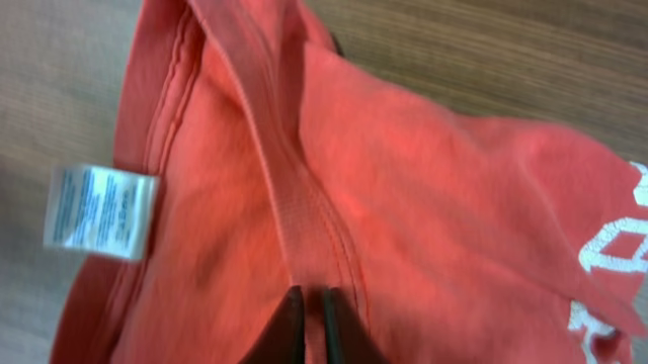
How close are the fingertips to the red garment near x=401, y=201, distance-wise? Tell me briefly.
The red garment is 69 millimetres away.

